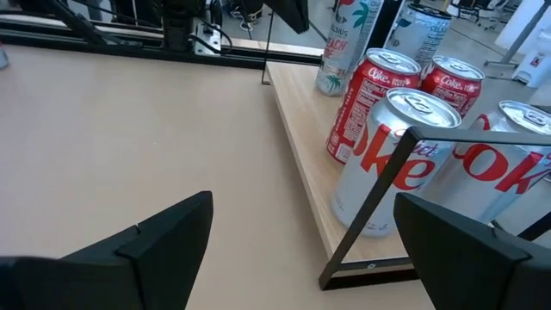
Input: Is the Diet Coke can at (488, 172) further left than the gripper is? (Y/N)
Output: N
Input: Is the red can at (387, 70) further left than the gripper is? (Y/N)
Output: N
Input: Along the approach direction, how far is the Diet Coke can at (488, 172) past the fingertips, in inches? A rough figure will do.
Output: Approx. 4 inches
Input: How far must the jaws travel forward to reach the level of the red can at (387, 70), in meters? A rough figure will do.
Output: Approx. 0.17 meters
